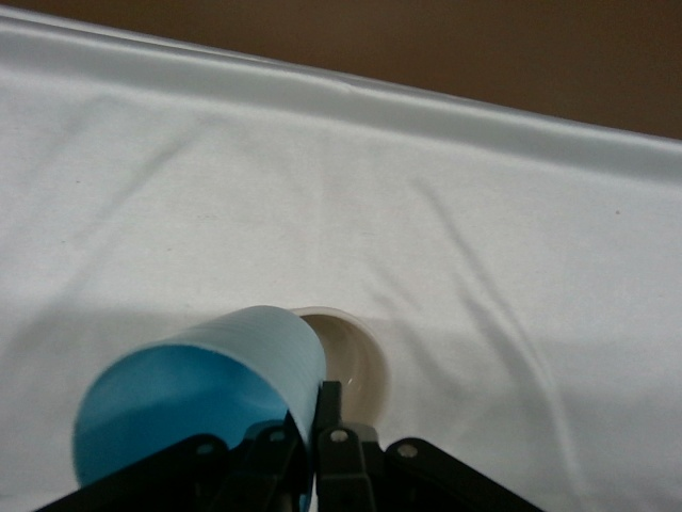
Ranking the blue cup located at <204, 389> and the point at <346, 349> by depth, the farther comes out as the point at <346, 349>.
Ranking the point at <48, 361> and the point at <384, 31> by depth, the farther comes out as the point at <384, 31>.
